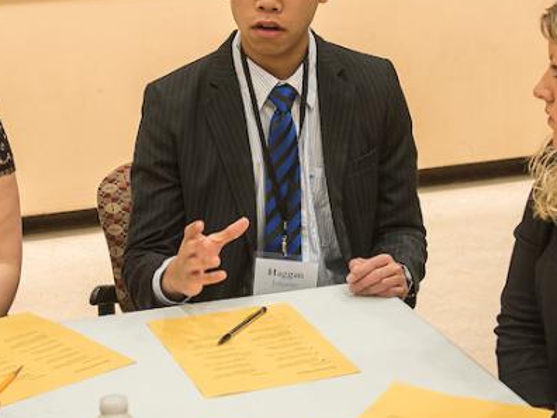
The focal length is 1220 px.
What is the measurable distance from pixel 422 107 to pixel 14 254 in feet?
10.7

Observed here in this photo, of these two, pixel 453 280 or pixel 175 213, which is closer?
pixel 175 213

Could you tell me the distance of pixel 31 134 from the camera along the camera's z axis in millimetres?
5335

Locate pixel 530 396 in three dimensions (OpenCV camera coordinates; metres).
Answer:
(0.49, 0.36, 2.37)

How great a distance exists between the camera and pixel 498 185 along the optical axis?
6.05 metres

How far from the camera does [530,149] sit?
613 cm

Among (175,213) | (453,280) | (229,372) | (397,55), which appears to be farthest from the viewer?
(397,55)

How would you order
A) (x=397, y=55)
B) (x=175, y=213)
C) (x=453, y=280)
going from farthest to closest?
(x=397, y=55)
(x=453, y=280)
(x=175, y=213)

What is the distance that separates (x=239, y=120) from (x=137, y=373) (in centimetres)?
87

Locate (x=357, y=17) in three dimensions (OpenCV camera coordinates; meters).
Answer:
(0.36, -0.88, 5.59)

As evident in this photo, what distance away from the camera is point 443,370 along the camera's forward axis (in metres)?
2.10

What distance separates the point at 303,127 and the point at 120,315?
2.35 feet

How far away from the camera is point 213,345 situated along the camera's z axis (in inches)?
88.2

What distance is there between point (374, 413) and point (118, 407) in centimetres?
49

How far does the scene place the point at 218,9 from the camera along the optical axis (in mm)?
5399

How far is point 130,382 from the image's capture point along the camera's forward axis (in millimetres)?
2093

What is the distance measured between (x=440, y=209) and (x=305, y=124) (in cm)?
291

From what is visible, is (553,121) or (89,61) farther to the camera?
(89,61)

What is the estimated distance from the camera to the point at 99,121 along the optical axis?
17.8 ft

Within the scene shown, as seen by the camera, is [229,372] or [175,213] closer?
[229,372]

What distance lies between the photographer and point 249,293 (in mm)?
2801

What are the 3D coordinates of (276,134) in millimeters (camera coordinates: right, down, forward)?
(-5, -175, 2861)

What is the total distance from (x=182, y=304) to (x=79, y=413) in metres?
0.55
